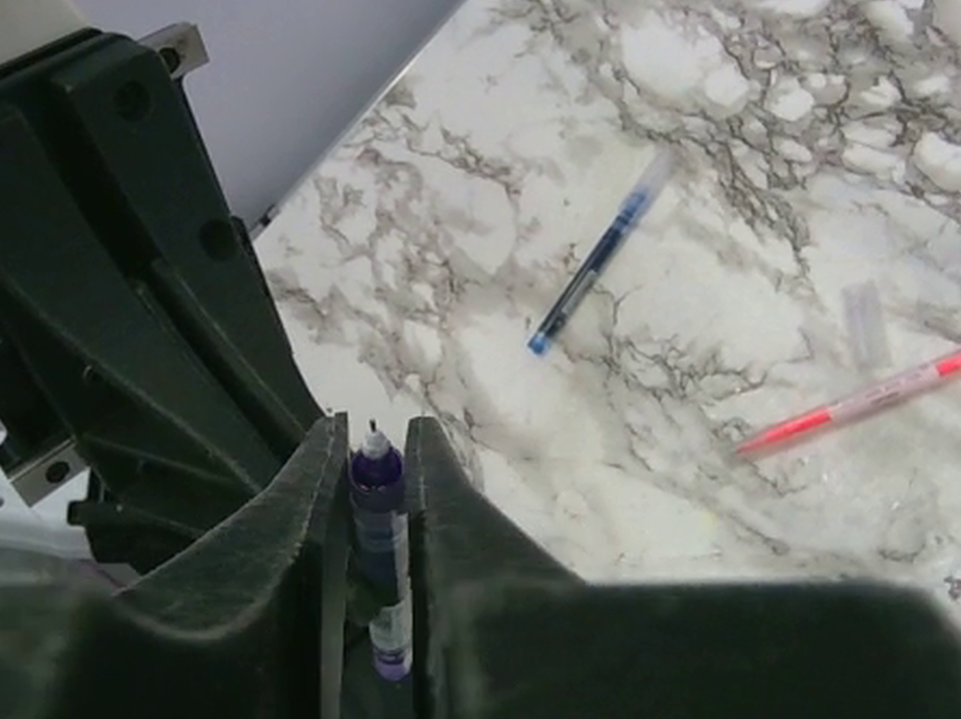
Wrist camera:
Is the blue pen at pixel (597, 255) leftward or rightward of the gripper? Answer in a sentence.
To line up with the blue pen at pixel (597, 255), the gripper must shift right.
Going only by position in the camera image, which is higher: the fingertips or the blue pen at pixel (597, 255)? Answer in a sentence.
In the camera image, the blue pen at pixel (597, 255) appears higher than the fingertips.
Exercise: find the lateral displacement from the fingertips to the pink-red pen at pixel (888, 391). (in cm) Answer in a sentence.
I need to move sideways to line up with the pink-red pen at pixel (888, 391), and the move is 21.7cm right.
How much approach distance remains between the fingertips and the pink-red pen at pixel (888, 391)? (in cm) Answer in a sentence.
The axial distance from the jaws to the pink-red pen at pixel (888, 391) is 13.8cm.
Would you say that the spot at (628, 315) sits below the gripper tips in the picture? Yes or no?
No.
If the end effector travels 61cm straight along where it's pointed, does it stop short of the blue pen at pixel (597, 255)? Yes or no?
No
